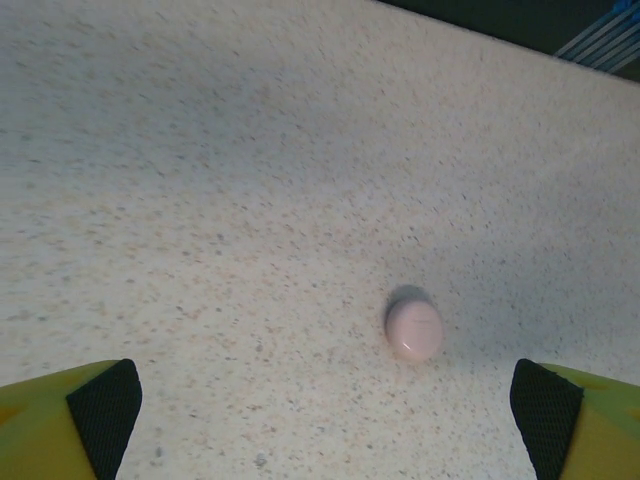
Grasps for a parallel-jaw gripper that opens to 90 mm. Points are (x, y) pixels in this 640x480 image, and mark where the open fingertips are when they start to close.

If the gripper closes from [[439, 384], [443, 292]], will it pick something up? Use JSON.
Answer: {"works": false, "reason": "slips"}

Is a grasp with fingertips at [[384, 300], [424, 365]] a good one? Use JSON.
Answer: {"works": true}

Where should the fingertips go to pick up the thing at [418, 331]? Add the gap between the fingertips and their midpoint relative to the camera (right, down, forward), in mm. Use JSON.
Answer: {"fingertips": [[403, 288], [415, 374]], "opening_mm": 69, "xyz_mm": [73, 74, 317]}

